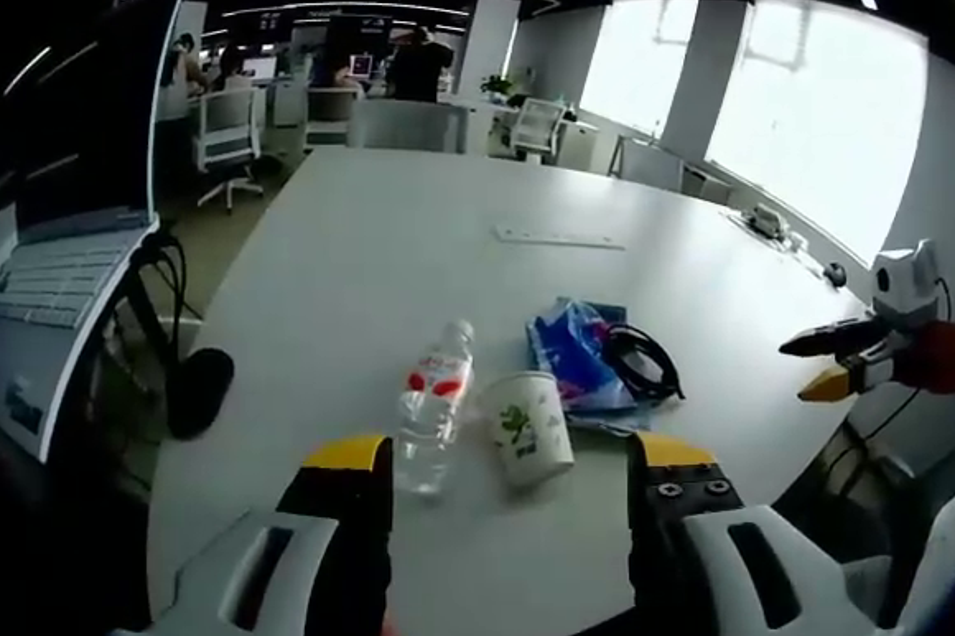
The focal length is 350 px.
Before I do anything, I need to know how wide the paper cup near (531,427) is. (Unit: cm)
5.9 cm, roughly.

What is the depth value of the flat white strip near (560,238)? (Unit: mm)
It's about 680 mm away.

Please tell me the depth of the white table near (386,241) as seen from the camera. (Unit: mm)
About 529 mm from the camera.

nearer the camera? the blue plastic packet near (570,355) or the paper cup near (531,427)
The paper cup is closest.

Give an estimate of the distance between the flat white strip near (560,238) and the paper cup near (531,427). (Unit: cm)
Straight line: 48.6 cm.

